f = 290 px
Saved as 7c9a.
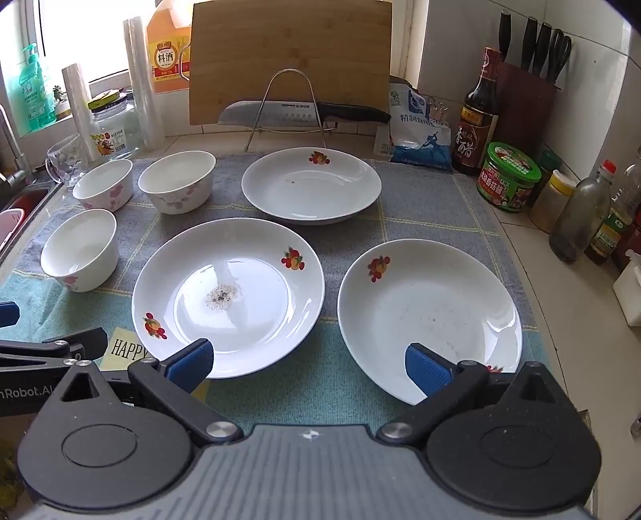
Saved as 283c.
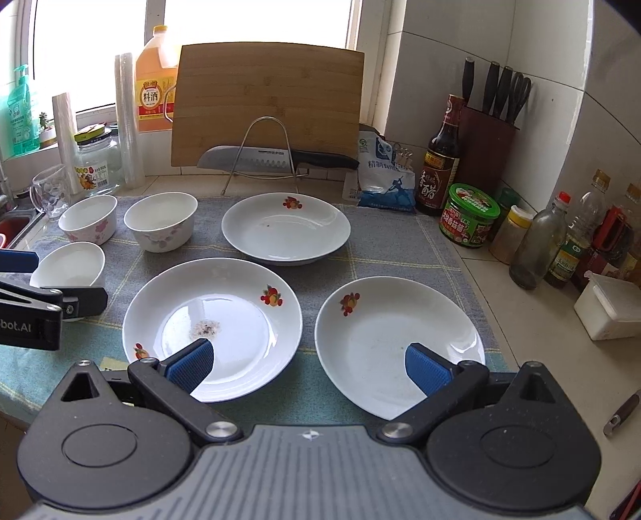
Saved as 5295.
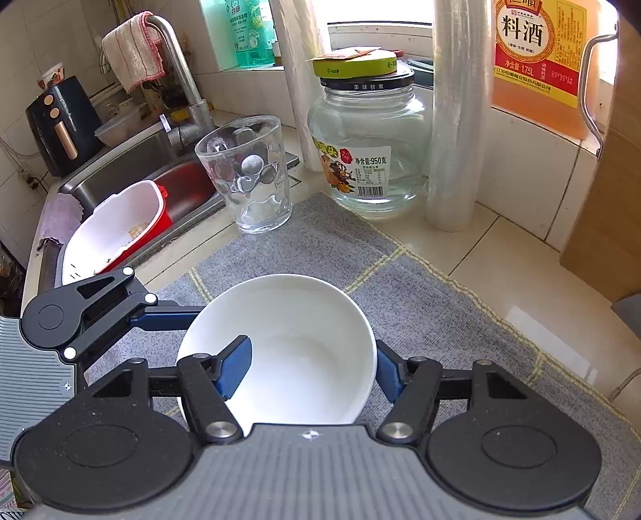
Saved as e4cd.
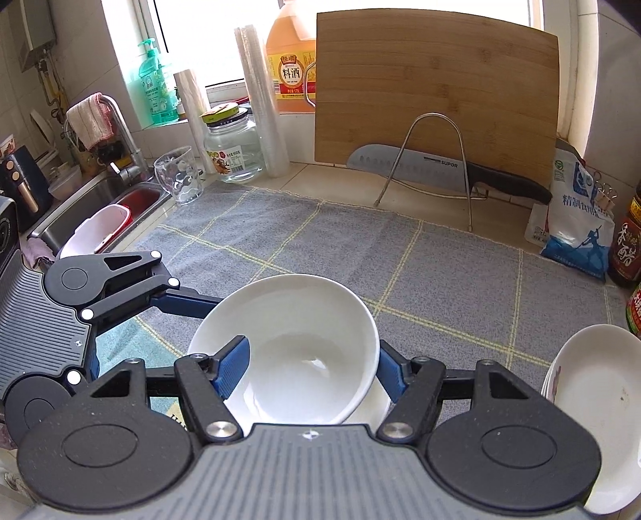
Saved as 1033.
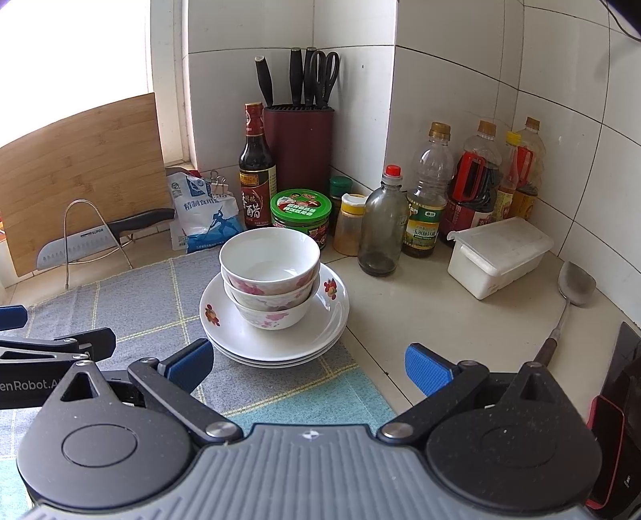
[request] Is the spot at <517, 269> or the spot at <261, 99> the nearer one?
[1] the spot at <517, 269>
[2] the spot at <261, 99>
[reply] 1
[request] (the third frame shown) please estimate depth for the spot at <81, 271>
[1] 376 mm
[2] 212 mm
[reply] 1
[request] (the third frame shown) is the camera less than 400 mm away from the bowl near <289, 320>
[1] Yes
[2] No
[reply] 1
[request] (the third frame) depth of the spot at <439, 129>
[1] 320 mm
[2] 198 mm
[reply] 2
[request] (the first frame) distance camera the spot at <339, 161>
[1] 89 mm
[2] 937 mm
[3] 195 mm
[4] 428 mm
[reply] 4
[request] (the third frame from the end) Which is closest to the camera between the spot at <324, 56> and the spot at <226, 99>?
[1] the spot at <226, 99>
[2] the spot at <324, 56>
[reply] 2
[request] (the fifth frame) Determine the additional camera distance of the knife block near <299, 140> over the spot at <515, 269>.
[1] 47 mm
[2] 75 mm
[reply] 2
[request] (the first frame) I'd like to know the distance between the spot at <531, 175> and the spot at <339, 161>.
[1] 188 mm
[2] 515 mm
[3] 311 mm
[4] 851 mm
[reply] 3
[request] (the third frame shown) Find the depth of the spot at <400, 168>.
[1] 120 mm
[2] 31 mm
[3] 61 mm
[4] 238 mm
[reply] 4
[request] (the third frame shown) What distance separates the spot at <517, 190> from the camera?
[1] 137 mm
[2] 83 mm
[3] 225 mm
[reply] 3
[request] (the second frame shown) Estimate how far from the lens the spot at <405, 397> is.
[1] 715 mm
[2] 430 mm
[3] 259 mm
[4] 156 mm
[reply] 3
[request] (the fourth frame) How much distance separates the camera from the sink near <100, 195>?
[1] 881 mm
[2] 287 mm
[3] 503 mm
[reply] 1
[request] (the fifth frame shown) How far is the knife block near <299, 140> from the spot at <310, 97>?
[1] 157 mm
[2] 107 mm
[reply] 2
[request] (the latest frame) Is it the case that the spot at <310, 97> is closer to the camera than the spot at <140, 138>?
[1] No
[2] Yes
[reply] 1
